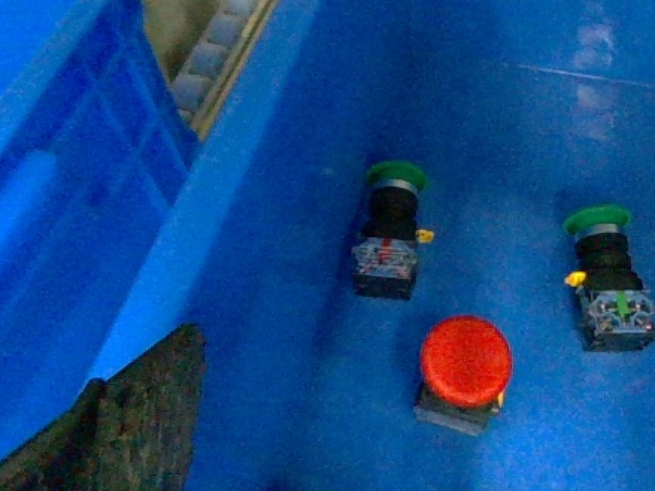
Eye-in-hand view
Q1. Range to the upright red button near [464, 360]?
A1. 10.1 in

Q2. In which direction and by how much should the end effector translate sideways to align with the upright red button near [464, 360]?
A2. 0.9 in to the right

Q3. Would the jaws have to travel up or down in the wrist-cam image to be aimed directly at the upright red button near [464, 360]?
A3. Down

